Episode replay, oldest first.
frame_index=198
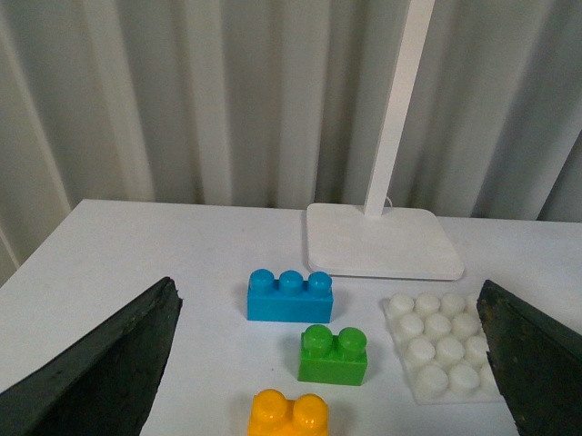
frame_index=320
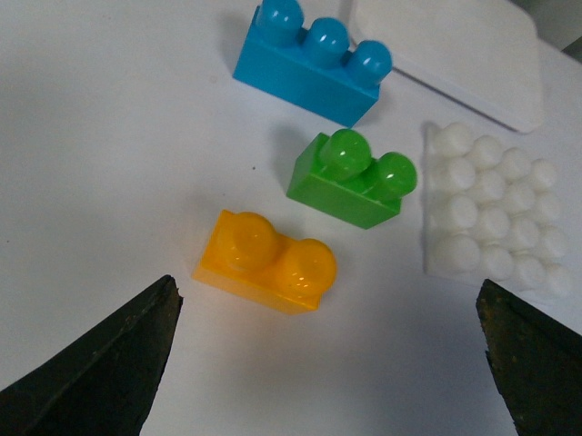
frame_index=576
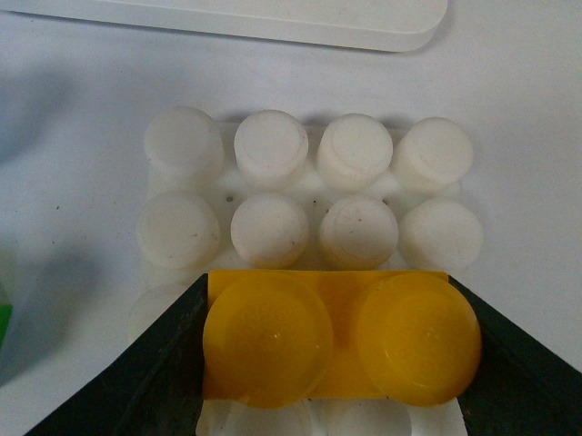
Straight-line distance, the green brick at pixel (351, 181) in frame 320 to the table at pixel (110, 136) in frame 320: 0.144 meters.
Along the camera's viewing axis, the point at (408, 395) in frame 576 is 0.072 meters out.
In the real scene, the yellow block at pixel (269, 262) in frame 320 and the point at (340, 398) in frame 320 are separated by 0.103 meters, point to point.
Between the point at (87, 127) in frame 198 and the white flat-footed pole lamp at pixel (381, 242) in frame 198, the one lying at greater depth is the point at (87, 127) in frame 198.
